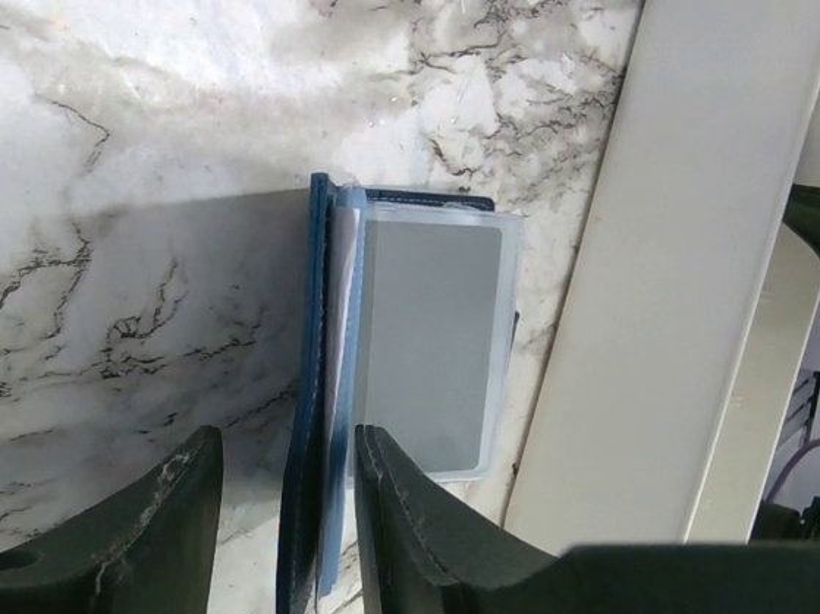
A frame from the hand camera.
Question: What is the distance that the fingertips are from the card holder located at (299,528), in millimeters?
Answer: 22mm

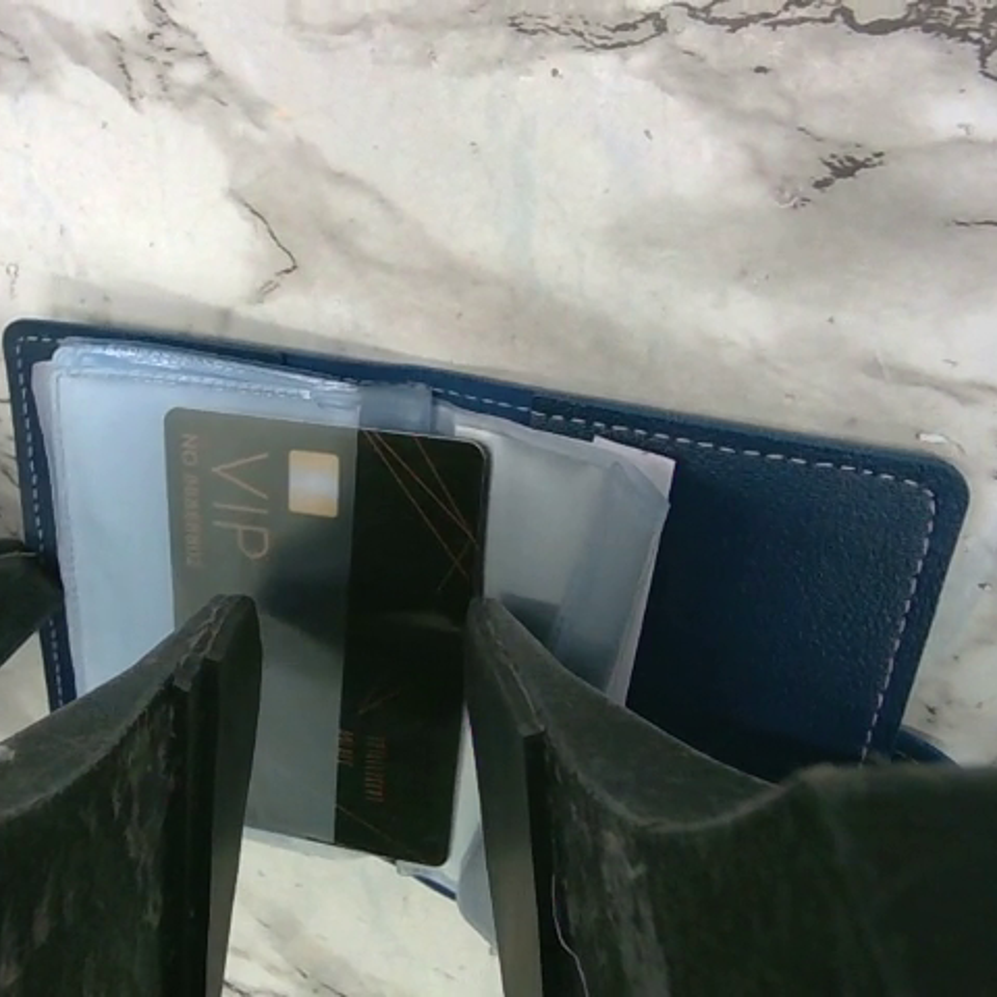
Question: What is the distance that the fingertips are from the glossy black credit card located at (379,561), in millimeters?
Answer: 10mm

